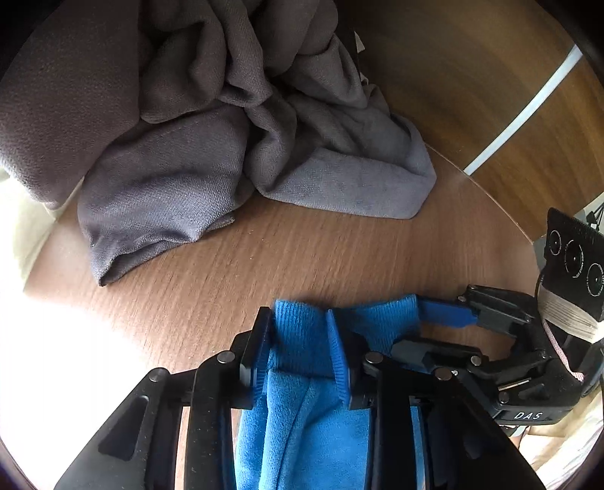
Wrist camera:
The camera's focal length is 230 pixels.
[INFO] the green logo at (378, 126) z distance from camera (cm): No green logo in this image.
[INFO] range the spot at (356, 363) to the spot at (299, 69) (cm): 16.0
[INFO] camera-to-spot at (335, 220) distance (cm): 15.9
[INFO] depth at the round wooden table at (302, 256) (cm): 14.2
